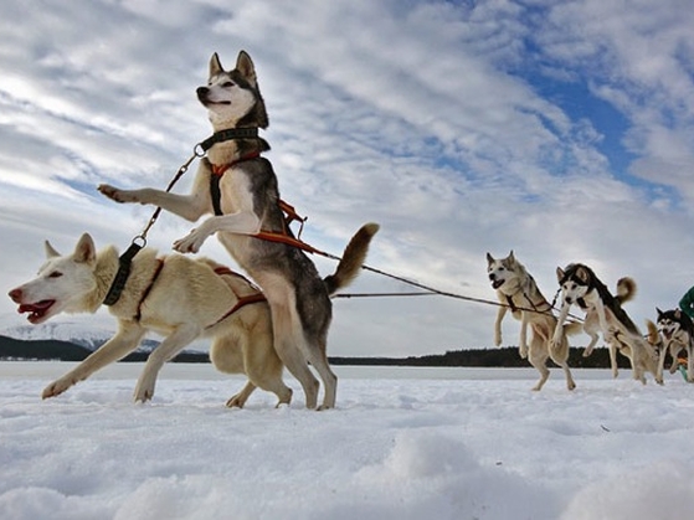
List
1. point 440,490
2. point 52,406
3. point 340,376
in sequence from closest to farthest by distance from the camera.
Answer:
point 440,490, point 52,406, point 340,376

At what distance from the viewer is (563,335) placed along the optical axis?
31.0 ft

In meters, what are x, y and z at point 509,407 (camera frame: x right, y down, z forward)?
(1.15, 1.05, 4.50)

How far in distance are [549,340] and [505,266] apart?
4.25 ft

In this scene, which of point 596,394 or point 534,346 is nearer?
point 596,394

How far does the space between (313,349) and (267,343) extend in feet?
1.69

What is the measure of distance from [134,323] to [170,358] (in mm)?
420

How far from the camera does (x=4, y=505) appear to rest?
58.3 inches

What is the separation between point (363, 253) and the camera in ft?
17.5

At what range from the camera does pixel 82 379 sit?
4732 millimetres

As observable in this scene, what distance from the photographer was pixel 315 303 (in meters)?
4.75

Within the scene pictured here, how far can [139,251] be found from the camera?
4894 mm

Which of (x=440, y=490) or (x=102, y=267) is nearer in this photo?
(x=440, y=490)

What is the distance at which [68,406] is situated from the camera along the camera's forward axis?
4.07m

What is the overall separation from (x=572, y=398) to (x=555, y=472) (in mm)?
4219

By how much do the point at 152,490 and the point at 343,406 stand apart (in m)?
3.75

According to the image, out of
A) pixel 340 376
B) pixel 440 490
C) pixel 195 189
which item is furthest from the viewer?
pixel 340 376

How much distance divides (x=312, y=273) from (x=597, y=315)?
656 centimetres

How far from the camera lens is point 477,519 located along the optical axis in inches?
56.2

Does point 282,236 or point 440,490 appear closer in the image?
point 440,490

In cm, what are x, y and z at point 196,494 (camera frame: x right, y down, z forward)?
(-37, 58, 156)

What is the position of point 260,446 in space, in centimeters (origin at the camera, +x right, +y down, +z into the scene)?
(-31, 67, 227)

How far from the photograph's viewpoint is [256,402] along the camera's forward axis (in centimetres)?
590
